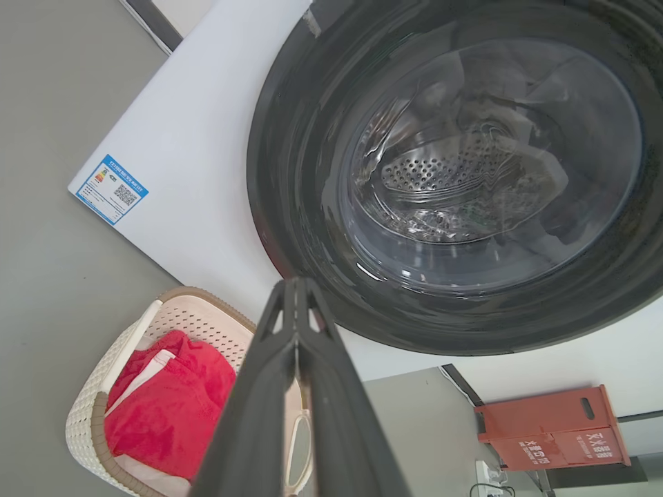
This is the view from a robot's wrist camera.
To end up at the basket @ 170,324, should the red box @ 553,428 be nudged left or right? Format: JSON
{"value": "left"}
How does the red box @ 553,428 compare with the basket @ 170,324 in distance from the camera? Answer farther or closer. Format: JSON
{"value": "farther"}
To reach the basket @ 170,324 in this image, which way should the red box @ 553,428 go vertically? Format: JSON
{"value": "up"}
